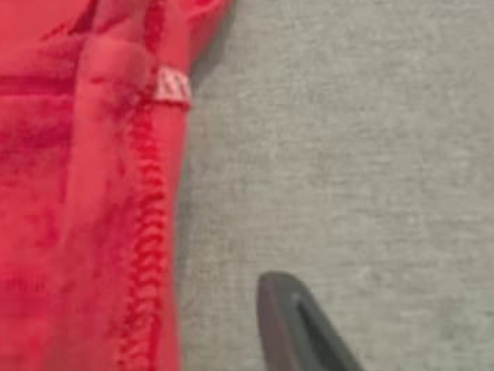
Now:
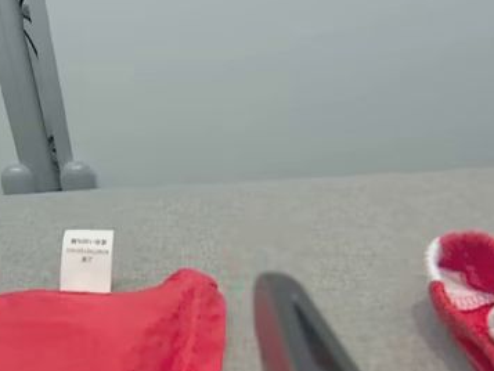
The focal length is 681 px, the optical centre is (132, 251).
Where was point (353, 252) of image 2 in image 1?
out of view
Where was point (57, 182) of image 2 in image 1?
out of view
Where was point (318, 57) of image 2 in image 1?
out of view
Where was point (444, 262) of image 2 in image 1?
out of view
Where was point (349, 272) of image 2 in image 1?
out of view
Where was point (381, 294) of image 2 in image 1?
out of view
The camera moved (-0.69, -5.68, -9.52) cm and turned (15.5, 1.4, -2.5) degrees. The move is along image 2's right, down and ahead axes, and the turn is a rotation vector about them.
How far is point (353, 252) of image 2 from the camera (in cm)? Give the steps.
In image 1: out of view, so can't triangulate
Depth by eye ≈ 35.2 cm
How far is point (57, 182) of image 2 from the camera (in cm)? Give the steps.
In image 1: out of view, so can't triangulate
Depth by eye ≈ 78.9 cm
